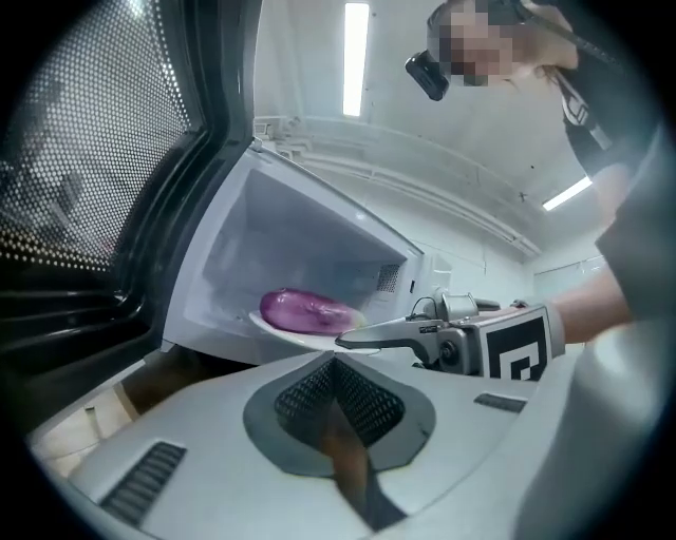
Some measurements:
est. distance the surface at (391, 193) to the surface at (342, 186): 85.2 cm.
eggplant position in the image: (302, 309)
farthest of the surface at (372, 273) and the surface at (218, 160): The surface at (372, 273).
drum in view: No.
